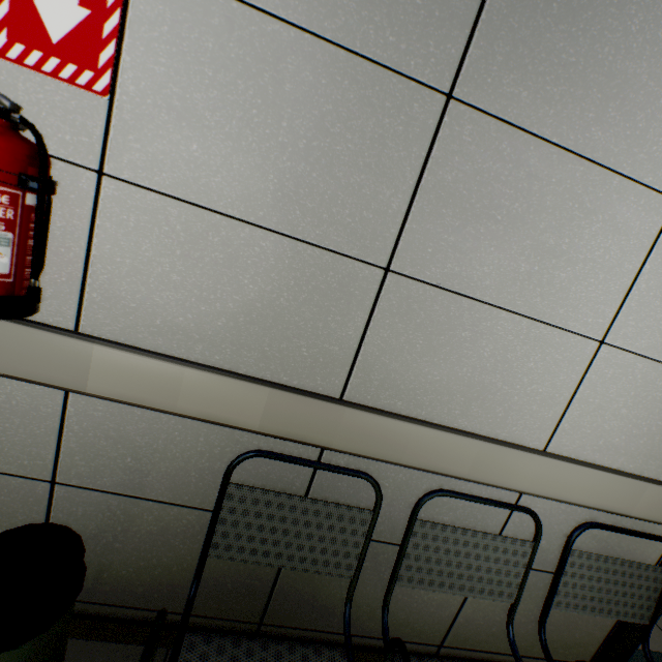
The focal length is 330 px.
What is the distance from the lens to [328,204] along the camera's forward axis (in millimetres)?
939

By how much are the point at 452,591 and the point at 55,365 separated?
4.99 ft

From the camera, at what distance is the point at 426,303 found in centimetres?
105

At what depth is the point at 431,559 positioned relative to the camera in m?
1.19

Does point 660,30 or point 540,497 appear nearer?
point 660,30

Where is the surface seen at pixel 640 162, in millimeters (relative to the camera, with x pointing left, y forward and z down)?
(-936, 1000, -508)

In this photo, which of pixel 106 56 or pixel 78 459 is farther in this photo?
pixel 78 459

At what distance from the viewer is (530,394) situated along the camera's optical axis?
3.85 feet

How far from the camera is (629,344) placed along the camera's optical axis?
116cm

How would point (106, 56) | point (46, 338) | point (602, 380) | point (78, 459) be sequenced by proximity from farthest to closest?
point (602, 380) → point (78, 459) → point (46, 338) → point (106, 56)

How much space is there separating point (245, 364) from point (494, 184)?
923mm

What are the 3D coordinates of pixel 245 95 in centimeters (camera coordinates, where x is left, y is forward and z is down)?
(22, 85, -60)

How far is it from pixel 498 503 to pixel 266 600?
968 millimetres

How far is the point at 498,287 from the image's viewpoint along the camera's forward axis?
1.06 meters

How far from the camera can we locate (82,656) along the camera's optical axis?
1187mm

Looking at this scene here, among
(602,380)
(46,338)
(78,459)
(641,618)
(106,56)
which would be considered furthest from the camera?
(641,618)

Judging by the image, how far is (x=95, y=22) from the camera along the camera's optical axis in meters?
0.78

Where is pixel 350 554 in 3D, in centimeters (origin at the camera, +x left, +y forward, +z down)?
(-7, 114, 77)

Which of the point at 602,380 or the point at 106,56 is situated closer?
the point at 106,56

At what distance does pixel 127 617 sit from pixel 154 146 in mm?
1636

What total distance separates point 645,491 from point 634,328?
0.67m

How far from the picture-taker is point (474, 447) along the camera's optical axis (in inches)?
45.2

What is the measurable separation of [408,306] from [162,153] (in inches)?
31.6
